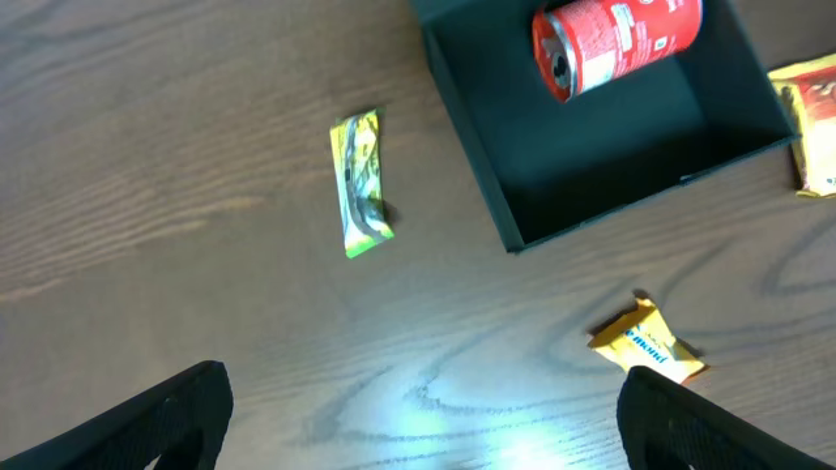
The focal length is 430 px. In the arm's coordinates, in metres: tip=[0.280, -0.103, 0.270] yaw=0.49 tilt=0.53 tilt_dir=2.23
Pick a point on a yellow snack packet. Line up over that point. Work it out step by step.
Yellow snack packet: at (802, 80)
Where the gripper would land: (450, 295)
Error right in the image ≈ 0.275 m
Error up in the image ≈ 0.175 m
Image right, in the arm's axes = (cos(yaw), sin(yaw)) = (cos(0.49), sin(0.49)) = (0.882, 0.471)
Image up, in the arm's axes = (-sin(yaw), cos(yaw)) = (-0.471, 0.882)
Move = error right × image right + error up × image up = 0.275 × (0.882, 0.471) + 0.175 × (-0.471, 0.882) = (0.160, 0.284) m
Target = tip + move = (0.280, -0.103) + (0.160, 0.284) = (0.440, 0.181) m
Distance to move = √(0.160² + 0.284²) = 0.326 m
Lined up to begin with (within 0.02 m)? 0.326 ≥ 0.02, so no
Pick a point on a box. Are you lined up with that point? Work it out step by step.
Box: at (572, 158)
Where the gripper would land: (450, 295)
Error right in the image ≈ 0.104 m
Error up in the image ≈ 0.120 m
Image right, in the arm's axes = (cos(yaw), sin(yaw)) = (cos(0.49), sin(0.49)) = (0.882, 0.471)
Image up, in the arm's axes = (-sin(yaw), cos(yaw)) = (-0.471, 0.882)
Move = error right × image right + error up × image up = 0.104 × (0.882, 0.471) + 0.120 × (-0.471, 0.882) = (0.035, 0.155) m
Target = tip + move = (0.280, -0.103) + (0.035, 0.155) = (0.315, 0.052) m
Distance to move = √(0.035² + 0.155²) = 0.159 m
Lined up (within 0.02 m)? 0.159 ≥ 0.02, so no
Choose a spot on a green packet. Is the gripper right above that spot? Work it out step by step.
Green packet: at (367, 230)
Where the gripper would land: (450, 295)
Error right in the image ≈ -0.067 m
Error up in the image ≈ 0.054 m
Image right, in the arm's axes = (cos(yaw), sin(yaw)) = (cos(0.49), sin(0.49)) = (0.882, 0.471)
Image up, in the arm's axes = (-sin(yaw), cos(yaw)) = (-0.471, 0.882)
Move = error right × image right + error up × image up = -0.067 × (0.882, 0.471) + 0.054 × (-0.471, 0.882) = (-0.085, 0.016) m
Target = tip + move = (0.280, -0.103) + (-0.085, 0.016) = (0.195, -0.087) m
Distance to move = √((-0.085)² + 0.016²) = 0.086 m
Lined up (within 0.02 m)? 0.086 ≥ 0.02, so no
